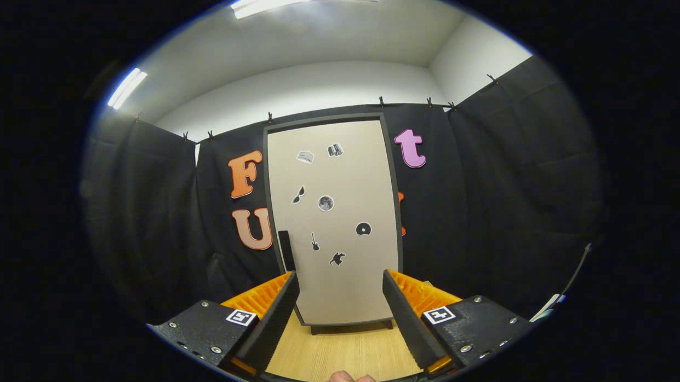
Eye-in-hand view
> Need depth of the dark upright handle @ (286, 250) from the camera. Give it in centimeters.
I'd say 43.6 cm.
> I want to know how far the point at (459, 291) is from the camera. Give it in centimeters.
86.3 cm or so.
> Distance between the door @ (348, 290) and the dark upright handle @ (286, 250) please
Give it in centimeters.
Somewhere around 22.3 cm.
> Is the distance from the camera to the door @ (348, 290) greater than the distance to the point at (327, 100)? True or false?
False.
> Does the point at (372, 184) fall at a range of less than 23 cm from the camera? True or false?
False.
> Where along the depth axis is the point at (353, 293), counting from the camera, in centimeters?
I'd estimate 44.0 cm.
